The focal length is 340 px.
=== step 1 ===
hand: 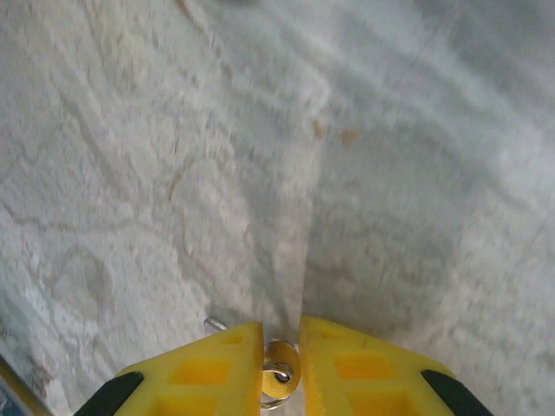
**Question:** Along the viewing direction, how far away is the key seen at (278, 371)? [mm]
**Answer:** 93 millimeters

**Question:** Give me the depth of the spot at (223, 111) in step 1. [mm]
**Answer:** 95 millimeters

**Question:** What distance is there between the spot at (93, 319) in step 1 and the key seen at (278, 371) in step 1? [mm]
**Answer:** 81 millimeters

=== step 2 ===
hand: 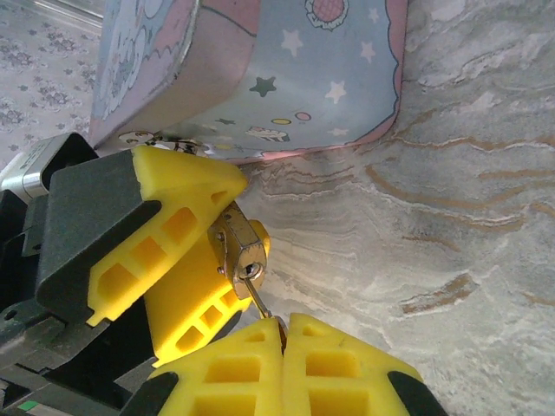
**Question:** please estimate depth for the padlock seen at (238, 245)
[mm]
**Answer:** 111 millimeters

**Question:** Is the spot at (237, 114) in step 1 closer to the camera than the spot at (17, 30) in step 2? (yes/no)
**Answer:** yes

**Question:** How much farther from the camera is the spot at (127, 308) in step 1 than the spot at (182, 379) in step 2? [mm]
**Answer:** 60 millimeters

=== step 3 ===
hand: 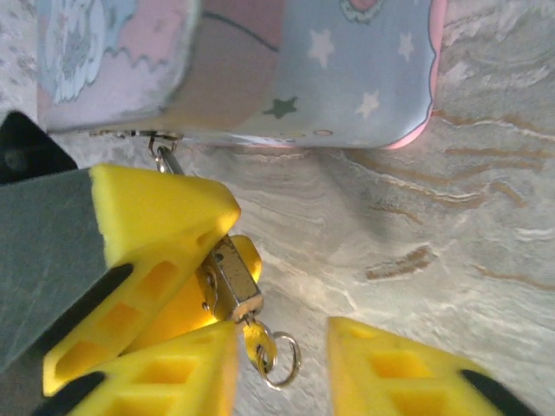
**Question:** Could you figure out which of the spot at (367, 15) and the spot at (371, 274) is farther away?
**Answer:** the spot at (371, 274)

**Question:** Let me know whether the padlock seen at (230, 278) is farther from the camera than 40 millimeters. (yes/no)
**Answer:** yes

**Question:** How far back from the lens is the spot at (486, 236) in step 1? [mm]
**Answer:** 74 millimeters

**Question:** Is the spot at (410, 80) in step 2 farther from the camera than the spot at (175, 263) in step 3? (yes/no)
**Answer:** yes

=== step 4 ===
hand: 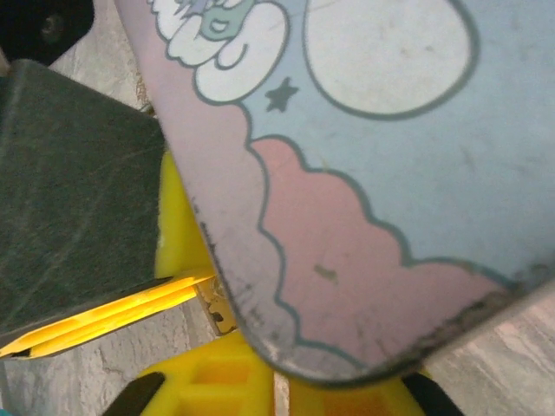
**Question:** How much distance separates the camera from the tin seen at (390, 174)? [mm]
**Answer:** 42 millimeters

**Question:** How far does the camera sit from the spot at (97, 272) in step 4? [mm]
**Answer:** 55 millimeters

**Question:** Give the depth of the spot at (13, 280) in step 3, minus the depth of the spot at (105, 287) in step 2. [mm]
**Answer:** -22 millimeters

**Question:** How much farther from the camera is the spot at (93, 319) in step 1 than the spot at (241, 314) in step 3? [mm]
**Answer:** 37 millimeters

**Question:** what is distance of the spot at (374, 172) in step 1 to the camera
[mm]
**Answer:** 81 millimeters

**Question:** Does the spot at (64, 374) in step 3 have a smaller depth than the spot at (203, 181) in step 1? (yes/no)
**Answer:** yes

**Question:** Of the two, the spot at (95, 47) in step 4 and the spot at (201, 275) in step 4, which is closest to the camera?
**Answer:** the spot at (201, 275) in step 4

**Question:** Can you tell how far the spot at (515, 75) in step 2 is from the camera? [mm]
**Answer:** 86 millimeters

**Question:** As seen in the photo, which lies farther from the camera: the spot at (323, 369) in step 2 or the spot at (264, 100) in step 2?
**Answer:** the spot at (264, 100) in step 2

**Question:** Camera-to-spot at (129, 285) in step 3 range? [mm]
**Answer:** 79 millimeters

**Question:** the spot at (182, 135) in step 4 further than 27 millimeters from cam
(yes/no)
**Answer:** yes

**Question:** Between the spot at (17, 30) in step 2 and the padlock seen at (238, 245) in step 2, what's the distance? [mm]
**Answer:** 786 millimeters

